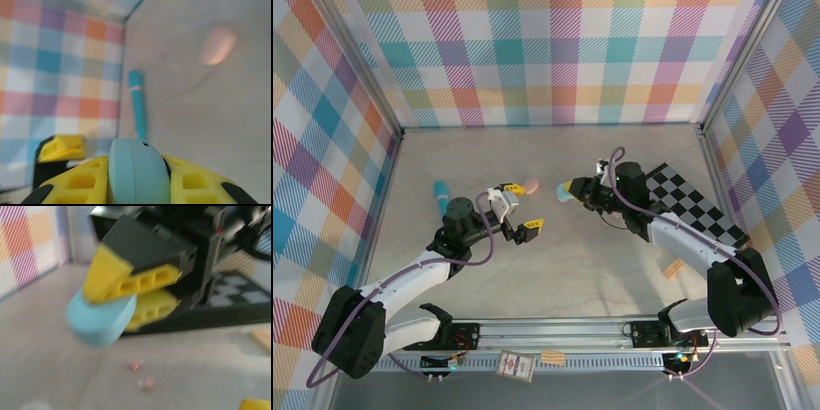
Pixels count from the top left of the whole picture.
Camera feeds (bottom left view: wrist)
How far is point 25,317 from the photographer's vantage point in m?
0.546

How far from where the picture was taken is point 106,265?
0.170 metres

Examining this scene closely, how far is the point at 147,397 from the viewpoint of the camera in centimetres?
37.3

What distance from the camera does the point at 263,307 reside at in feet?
1.743

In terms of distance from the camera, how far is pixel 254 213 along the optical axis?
0.658ft

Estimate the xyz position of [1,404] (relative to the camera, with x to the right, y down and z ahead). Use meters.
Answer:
(-0.194, 0.139, 0.347)

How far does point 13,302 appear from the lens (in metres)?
0.605

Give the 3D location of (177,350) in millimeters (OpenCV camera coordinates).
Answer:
(73, 76, 464)

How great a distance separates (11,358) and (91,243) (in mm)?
522

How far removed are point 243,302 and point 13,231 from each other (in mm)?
571

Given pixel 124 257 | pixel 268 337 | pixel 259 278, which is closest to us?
pixel 124 257

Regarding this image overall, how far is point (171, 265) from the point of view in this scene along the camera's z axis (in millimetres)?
171

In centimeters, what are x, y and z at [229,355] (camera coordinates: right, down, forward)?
(15.9, 8.2, 45.8)

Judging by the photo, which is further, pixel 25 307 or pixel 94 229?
pixel 25 307

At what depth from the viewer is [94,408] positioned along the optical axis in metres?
0.351

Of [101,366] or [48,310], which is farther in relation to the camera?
[48,310]

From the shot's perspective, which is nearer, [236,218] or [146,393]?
[236,218]

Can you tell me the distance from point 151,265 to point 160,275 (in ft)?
0.055

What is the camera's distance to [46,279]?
72.4 centimetres

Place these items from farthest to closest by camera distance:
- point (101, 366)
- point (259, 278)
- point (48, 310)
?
point (259, 278) > point (48, 310) > point (101, 366)

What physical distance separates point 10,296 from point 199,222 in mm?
605

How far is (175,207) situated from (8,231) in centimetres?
58.5
